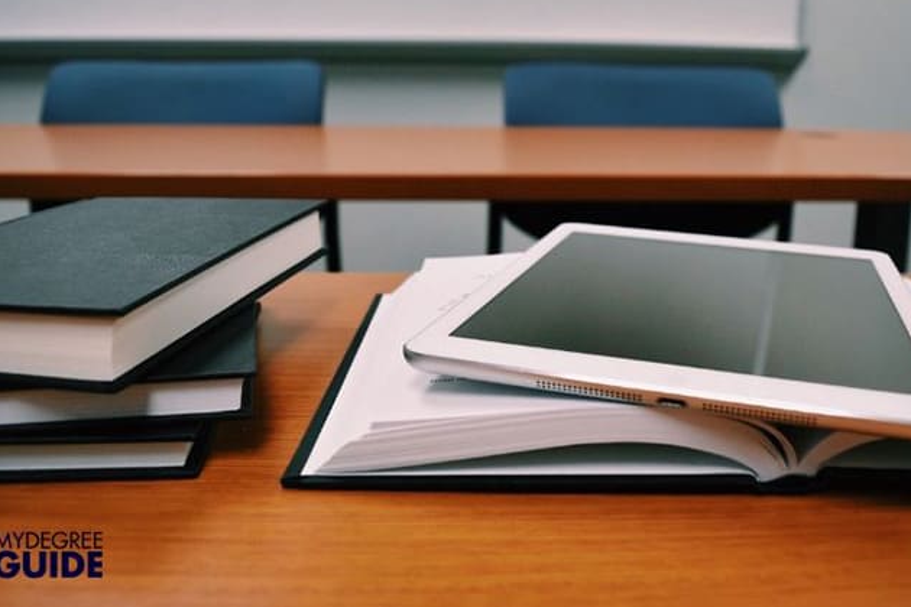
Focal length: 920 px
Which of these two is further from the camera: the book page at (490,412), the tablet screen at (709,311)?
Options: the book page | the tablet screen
the tablet screen
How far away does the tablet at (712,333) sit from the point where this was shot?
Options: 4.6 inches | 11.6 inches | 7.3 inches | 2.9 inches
11.6 inches
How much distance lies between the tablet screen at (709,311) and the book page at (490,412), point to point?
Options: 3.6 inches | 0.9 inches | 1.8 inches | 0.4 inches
3.6 inches
